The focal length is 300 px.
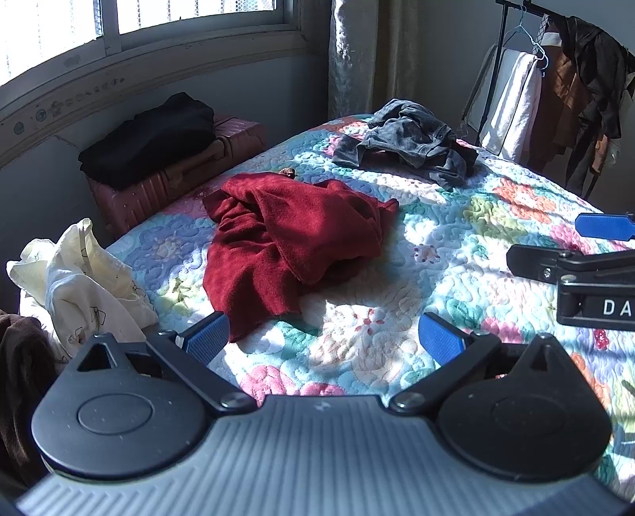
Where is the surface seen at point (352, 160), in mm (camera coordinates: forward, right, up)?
(658, 70, 195)

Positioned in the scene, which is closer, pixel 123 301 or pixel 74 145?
pixel 123 301

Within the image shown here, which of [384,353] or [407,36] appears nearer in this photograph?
[384,353]

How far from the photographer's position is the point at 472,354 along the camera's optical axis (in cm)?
8.0

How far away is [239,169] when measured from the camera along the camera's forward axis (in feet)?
1.999

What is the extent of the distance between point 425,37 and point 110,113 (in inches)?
48.47

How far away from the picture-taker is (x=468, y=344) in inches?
3.82

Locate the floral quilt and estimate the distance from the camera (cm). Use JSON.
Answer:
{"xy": [456, 253], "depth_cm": 45.9}

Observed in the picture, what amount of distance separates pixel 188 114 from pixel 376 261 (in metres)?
0.496

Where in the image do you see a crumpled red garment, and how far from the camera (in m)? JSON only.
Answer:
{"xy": [290, 238], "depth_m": 0.369}

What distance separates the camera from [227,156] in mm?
637

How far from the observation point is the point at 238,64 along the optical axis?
829 mm

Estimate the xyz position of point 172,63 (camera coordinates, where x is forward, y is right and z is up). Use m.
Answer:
(0.649, -0.424, 0.519)

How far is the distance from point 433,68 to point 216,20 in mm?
913

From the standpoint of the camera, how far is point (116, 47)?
1.640 feet

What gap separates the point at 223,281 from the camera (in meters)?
0.373

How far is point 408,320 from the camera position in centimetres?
36.6

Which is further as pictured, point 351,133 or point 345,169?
point 351,133

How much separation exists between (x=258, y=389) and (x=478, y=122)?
119.6cm
